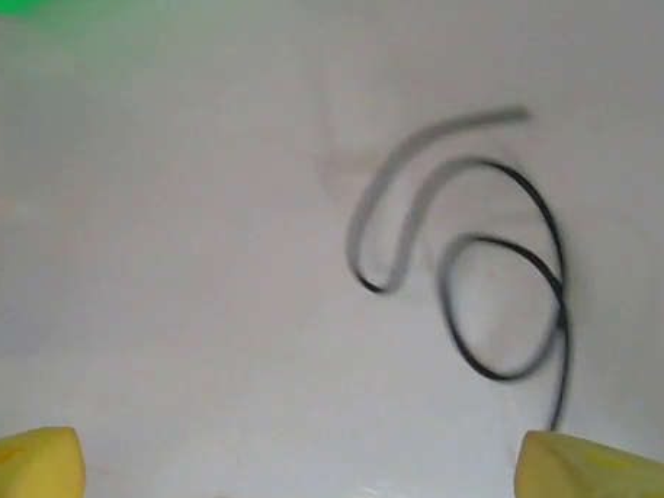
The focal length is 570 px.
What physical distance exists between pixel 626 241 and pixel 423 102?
4.19 inches

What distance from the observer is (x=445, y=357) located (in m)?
0.250

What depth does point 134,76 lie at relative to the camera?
399 mm

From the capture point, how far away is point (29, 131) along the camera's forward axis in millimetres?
482

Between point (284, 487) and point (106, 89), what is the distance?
0.311m

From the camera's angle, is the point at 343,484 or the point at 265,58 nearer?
the point at 343,484

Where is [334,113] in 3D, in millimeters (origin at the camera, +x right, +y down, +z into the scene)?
(1, -70, 296)

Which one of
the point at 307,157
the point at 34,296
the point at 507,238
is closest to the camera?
the point at 507,238

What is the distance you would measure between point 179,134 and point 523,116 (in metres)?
0.217

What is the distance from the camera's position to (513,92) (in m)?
0.245

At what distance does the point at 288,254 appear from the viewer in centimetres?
30.4

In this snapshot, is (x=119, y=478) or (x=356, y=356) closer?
(x=356, y=356)

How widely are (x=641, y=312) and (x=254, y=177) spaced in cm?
20.2

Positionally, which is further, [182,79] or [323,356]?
[182,79]

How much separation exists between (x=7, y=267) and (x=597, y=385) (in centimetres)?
46.6

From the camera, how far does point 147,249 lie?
37.2 cm

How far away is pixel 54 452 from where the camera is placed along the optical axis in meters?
0.082

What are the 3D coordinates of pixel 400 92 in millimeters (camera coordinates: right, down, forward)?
(32, -75, 276)

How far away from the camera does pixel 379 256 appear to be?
273 mm

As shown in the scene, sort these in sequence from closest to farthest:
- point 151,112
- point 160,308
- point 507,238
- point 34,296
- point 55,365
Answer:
1. point 507,238
2. point 160,308
3. point 151,112
4. point 55,365
5. point 34,296

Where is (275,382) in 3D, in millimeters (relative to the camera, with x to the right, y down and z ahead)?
(-30, 71, 301)

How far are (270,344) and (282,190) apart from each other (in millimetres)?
83

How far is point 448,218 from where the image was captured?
0.839ft
